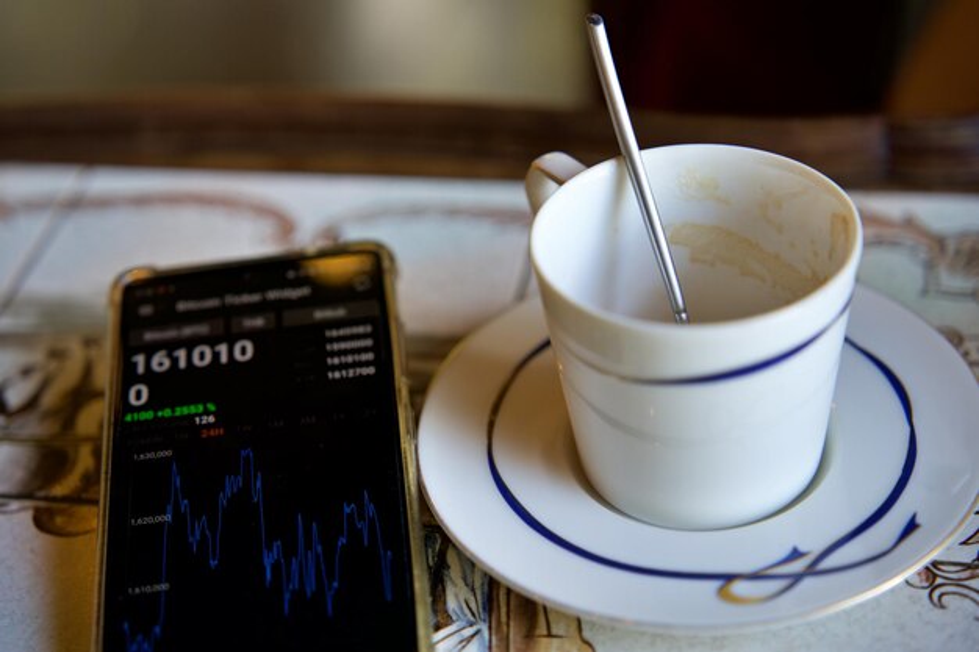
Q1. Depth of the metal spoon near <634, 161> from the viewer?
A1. 0.417 m

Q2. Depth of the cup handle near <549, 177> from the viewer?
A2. 0.431 m

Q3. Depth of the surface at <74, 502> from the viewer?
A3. 0.466 m

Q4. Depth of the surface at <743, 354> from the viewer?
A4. 0.376 m

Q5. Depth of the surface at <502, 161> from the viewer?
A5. 0.577 m

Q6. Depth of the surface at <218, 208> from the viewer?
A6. 0.584 m

